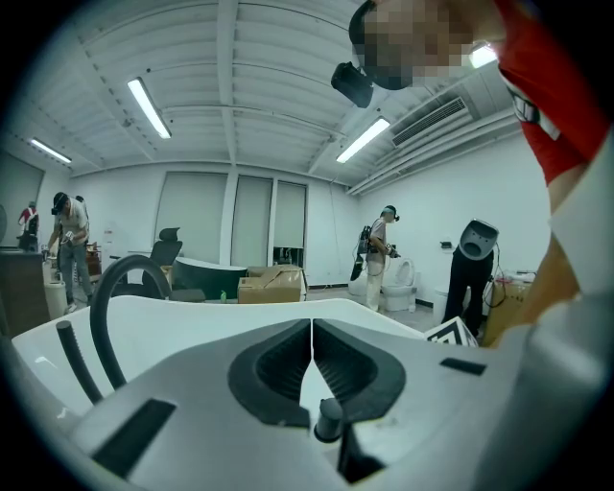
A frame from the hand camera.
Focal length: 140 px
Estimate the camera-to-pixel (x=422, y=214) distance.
2.32 meters.

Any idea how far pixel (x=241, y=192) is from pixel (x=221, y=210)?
0.60 meters.

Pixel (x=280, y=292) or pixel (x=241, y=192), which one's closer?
Pixel (x=280, y=292).

